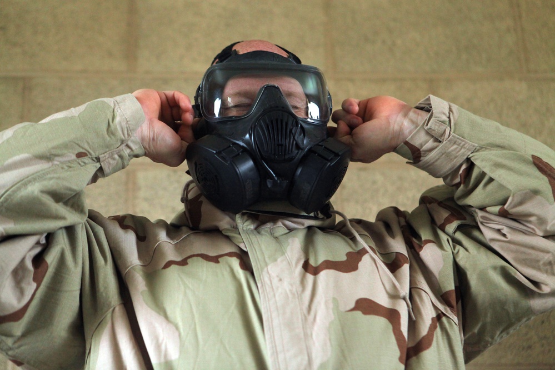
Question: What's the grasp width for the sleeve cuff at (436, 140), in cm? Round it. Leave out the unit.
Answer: 11

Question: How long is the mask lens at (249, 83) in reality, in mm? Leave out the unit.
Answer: 171

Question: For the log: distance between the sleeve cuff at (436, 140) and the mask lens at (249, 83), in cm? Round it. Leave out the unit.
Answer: 26

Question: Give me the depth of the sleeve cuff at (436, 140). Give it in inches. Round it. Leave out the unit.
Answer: 46

